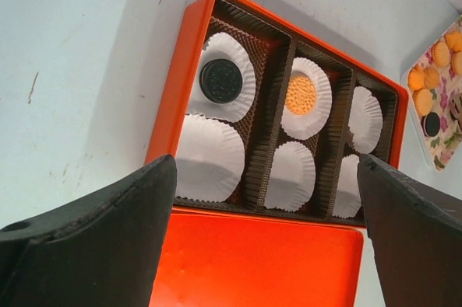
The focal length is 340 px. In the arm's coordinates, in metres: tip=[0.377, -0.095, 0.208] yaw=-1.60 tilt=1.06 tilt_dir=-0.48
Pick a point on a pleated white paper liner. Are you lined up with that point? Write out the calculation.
Pleated white paper liner: at (209, 158)
Spot straight below the gripper: (137, 145)
Offset right in the picture ≈ 0.069 m
Offset up in the picture ≈ -0.015 m
Picture right, in the arm's axes = (cos(yaw), sin(yaw)) = (cos(-1.60), sin(-1.60)) = (-0.029, -1.000)
Picture up, in the arm's axes = (-sin(yaw), cos(yaw)) = (1.000, -0.029)
Move = offset right · picture right + offset up · picture up = 0.069 · (-0.029, -1.000) + (-0.015) · (1.000, -0.029) = (-0.017, -0.069) m
Goal = tip + move = (0.377, -0.095) + (-0.017, -0.069) = (0.360, -0.164) m
Distance to move = √((-0.017)² + (-0.069)²) = 0.071 m
Lined up (within 0.02 m)? 0.071 ≥ 0.02, so no
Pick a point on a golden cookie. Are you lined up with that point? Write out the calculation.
Golden cookie: at (300, 95)
Spot straight below the gripper: (137, 145)
Offset right in the picture ≈ 0.187 m
Offset up in the picture ≈ 0.055 m
Picture right, in the arm's axes = (cos(yaw), sin(yaw)) = (cos(-1.60), sin(-1.60)) = (-0.029, -1.000)
Picture up, in the arm's axes = (-sin(yaw), cos(yaw)) = (1.000, -0.029)
Move = offset right · picture right + offset up · picture up = 0.187 · (-0.029, -1.000) + 0.055 · (1.000, -0.029) = (0.050, -0.189) m
Goal = tip + move = (0.377, -0.095) + (0.050, -0.189) = (0.427, -0.284) m
Distance to move = √(0.050² + (-0.189)²) = 0.196 m
Lined up (within 0.02 m)? 0.196 ≥ 0.02, so no
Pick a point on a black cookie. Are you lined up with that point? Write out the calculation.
Black cookie: at (220, 81)
Spot straight below the gripper: (137, 145)
Offset right in the picture ≈ 0.079 m
Offset up in the picture ≈ 0.064 m
Picture right, in the arm's axes = (cos(yaw), sin(yaw)) = (cos(-1.60), sin(-1.60)) = (-0.029, -1.000)
Picture up, in the arm's axes = (-sin(yaw), cos(yaw)) = (1.000, -0.029)
Move = offset right · picture right + offset up · picture up = 0.079 · (-0.029, -1.000) + 0.064 · (1.000, -0.029) = (0.062, -0.081) m
Goal = tip + move = (0.377, -0.095) + (0.062, -0.081) = (0.439, -0.176) m
Distance to move = √(0.062² + (-0.081)²) = 0.102 m
Lined up (within 0.02 m)? 0.102 ≥ 0.02, so no
